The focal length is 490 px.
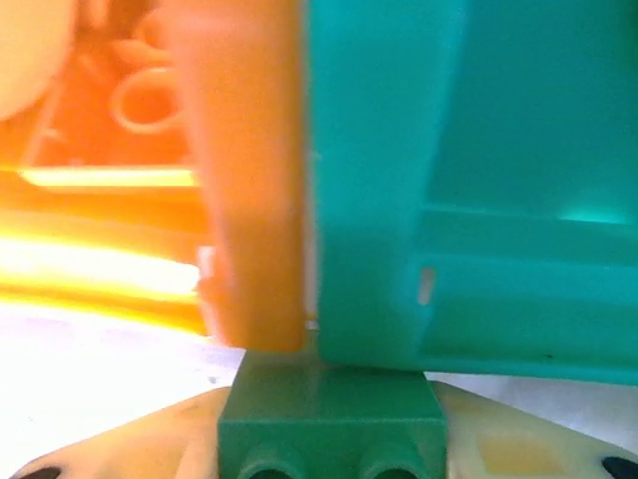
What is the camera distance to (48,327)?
12.3 centimetres

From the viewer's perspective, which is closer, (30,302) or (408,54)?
(408,54)

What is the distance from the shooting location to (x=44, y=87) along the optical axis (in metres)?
0.07

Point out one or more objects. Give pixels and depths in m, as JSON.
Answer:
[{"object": "adjoining orange bin", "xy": [244, 166], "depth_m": 0.045}]

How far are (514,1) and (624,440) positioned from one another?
0.10 metres

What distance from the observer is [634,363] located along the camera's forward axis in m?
0.07

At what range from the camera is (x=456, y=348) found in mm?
76

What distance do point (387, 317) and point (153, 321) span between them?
4.0 cm

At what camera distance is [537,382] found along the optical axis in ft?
0.37

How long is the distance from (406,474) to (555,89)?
3.20 inches

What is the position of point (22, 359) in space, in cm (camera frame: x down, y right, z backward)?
(3.0, -7.5, -12.5)

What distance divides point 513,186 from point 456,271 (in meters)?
0.05

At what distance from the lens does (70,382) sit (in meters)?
0.12

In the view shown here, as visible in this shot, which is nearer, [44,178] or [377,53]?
[377,53]

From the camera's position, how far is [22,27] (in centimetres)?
6.9

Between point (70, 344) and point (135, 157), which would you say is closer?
point (135, 157)

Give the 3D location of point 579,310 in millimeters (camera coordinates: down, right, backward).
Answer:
(10, 37, -69)

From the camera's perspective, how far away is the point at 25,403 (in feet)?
0.41
